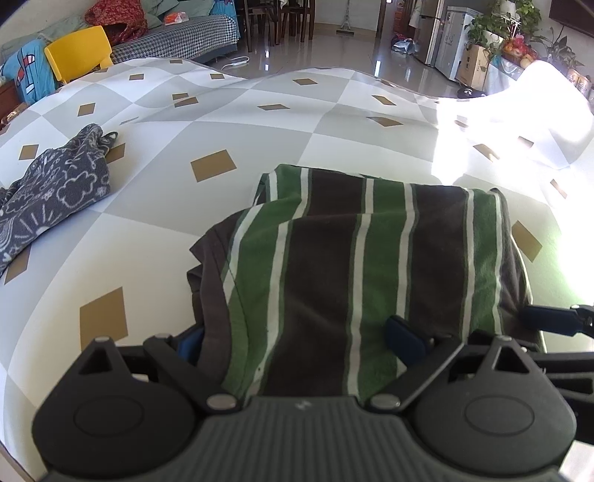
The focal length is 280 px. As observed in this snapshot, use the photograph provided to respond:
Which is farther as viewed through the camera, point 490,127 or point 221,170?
point 490,127

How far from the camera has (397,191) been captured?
0.174 m

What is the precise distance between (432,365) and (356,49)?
328.1cm

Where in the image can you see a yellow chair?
(79, 51)

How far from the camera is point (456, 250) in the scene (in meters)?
0.157

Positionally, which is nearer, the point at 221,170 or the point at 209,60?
the point at 221,170

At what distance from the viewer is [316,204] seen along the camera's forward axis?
0.553 ft

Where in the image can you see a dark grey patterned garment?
(55, 186)

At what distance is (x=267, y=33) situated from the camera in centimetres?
193.6

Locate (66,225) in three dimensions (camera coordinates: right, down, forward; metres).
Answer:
(-0.251, -0.032, 0.212)

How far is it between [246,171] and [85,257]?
179mm

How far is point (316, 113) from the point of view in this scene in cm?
37.4

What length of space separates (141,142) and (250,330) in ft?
1.081

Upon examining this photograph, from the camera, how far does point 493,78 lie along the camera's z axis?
1.269 m

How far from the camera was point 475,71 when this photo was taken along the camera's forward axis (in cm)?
137.7

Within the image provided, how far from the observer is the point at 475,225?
16.1cm

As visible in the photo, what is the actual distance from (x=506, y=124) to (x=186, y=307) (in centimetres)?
76.2

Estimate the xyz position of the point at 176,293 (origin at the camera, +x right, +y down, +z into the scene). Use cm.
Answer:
(-8.9, 2.6, 17.8)

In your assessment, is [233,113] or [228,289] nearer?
[228,289]
